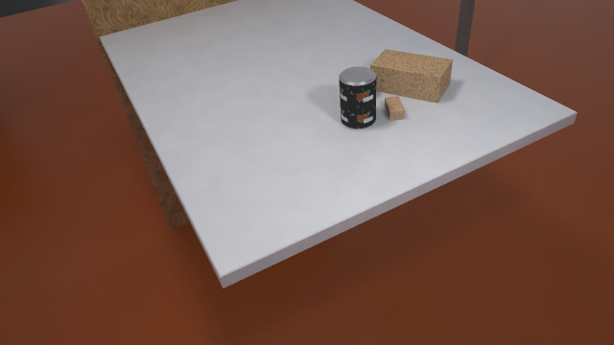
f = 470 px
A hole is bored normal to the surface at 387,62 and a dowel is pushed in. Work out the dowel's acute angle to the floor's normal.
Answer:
1°.
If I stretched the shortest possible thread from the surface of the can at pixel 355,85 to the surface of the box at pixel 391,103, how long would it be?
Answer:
1 in.
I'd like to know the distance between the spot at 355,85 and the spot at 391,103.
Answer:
5 in.
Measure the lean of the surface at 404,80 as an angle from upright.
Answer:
0°.
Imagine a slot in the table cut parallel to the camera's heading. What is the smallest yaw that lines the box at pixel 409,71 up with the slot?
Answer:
56°.
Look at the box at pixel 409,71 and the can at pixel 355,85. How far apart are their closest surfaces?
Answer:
4 in.
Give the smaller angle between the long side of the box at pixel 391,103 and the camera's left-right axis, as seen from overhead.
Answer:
86°.
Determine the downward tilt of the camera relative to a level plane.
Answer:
39°.
